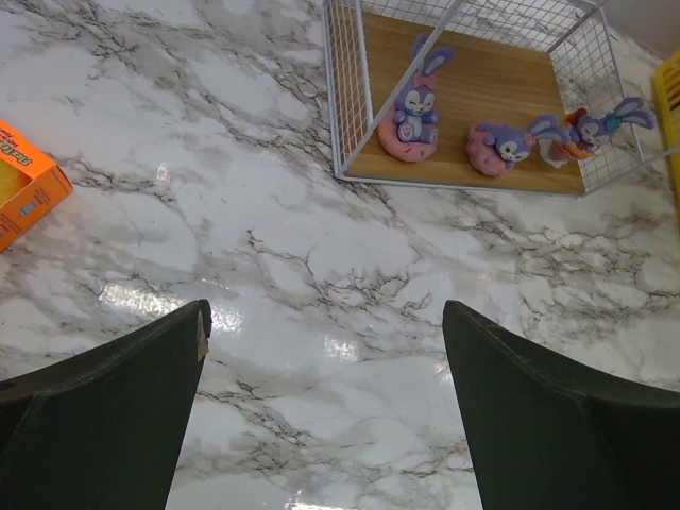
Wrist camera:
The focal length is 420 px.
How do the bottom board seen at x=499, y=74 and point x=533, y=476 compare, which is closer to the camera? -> point x=533, y=476
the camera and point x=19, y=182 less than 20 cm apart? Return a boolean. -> false
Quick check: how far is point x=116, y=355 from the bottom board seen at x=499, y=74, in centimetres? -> 49.2 cm
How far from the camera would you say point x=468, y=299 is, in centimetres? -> 39.4 cm
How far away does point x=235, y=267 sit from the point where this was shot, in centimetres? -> 33.2 cm
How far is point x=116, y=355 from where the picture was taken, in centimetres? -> 9.6 cm
